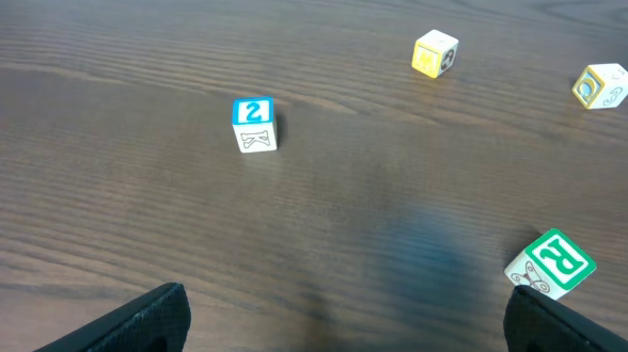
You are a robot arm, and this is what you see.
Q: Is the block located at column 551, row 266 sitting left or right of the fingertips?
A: right
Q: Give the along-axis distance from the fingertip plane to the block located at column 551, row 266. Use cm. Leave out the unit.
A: 8.0
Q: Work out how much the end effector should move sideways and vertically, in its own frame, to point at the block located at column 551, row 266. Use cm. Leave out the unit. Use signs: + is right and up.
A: [11.5, -5.4]
